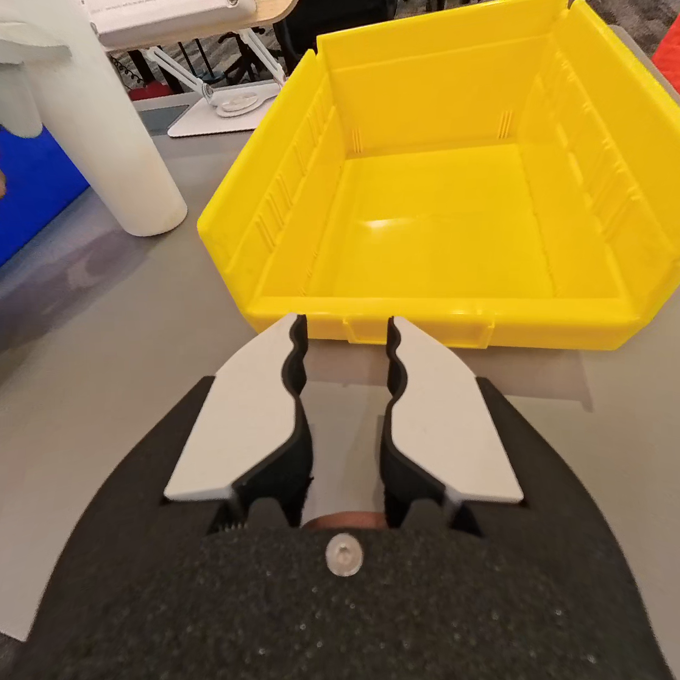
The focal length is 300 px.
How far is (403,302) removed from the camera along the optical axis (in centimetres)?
16.2

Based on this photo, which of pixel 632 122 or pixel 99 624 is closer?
pixel 99 624

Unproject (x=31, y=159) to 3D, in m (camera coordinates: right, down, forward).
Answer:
(-0.382, -0.224, 0.392)

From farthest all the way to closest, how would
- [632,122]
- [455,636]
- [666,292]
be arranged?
[632,122] > [666,292] > [455,636]

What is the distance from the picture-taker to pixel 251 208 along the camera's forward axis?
0.613 feet

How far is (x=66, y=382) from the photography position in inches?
10.03

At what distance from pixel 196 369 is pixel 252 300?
0.09 m

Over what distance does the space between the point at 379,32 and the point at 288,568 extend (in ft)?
1.30

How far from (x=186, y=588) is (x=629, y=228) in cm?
20.9

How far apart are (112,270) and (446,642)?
404 mm

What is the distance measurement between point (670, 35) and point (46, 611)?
2041 mm

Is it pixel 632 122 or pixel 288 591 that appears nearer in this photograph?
pixel 288 591

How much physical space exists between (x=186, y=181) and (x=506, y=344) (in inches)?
17.31

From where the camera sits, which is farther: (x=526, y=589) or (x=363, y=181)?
(x=363, y=181)

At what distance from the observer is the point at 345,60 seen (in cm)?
30.0

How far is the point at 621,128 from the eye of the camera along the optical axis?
0.16 m

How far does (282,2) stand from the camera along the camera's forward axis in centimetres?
33.7

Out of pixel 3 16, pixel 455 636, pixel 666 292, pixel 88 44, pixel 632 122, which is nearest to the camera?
pixel 455 636

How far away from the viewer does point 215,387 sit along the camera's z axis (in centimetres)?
8.8

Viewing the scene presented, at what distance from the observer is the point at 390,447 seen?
7.0 cm

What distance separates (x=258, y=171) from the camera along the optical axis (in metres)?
0.20

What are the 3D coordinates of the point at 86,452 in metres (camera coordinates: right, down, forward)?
(-0.174, 0.077, 0.214)

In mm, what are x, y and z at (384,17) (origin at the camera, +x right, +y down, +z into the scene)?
(192, -1371, 1309)
